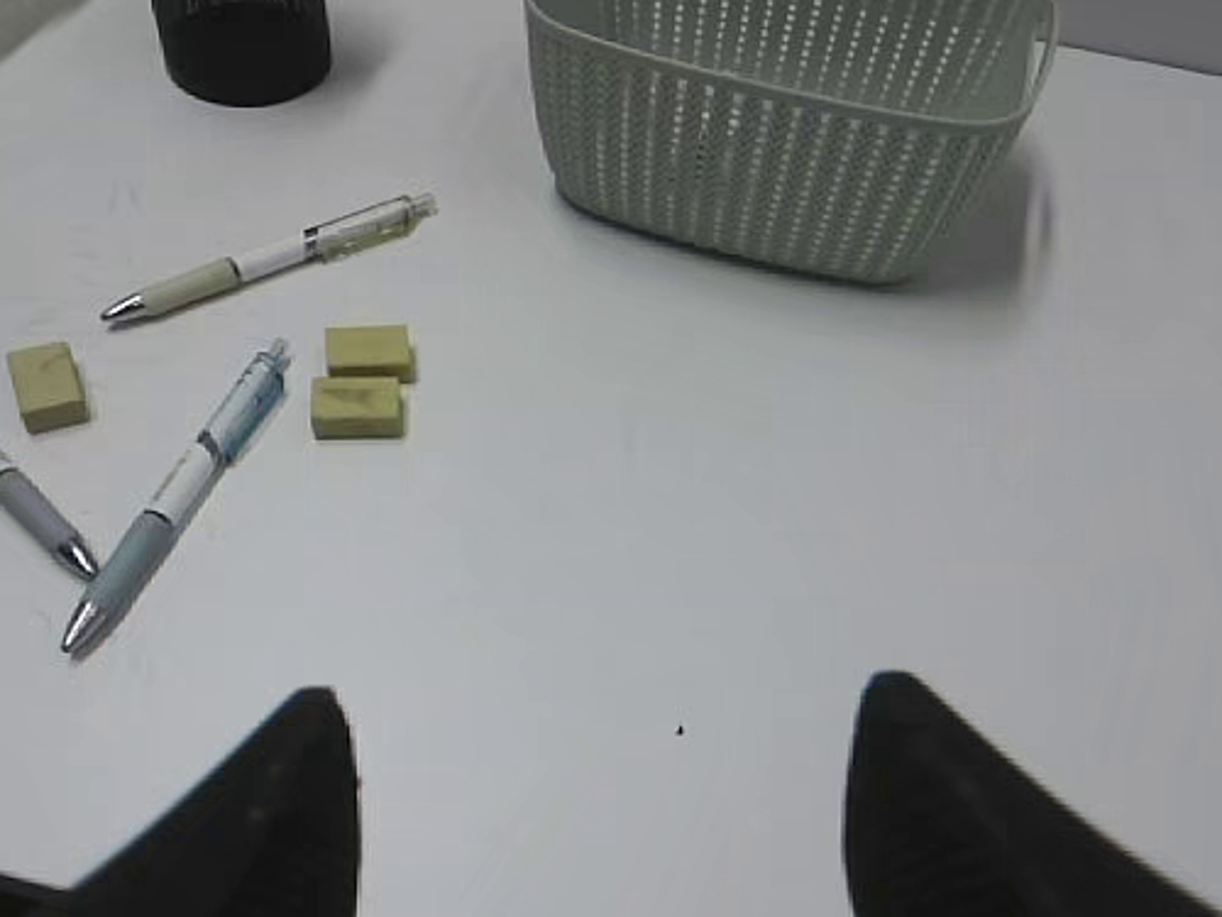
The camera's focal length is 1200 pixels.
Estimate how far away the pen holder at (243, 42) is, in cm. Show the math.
Actual size ≈ 7.3 cm
Edges: (162, 45), (328, 45)
Size in pixels = 328 - 162 = 166 px
Distance from the camera = focal length × actual size / size in pixels = 1200 × 7.3 / 166 = 52.8 cm
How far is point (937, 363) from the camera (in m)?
0.485
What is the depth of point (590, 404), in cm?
45.5
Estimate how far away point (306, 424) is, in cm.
43.8
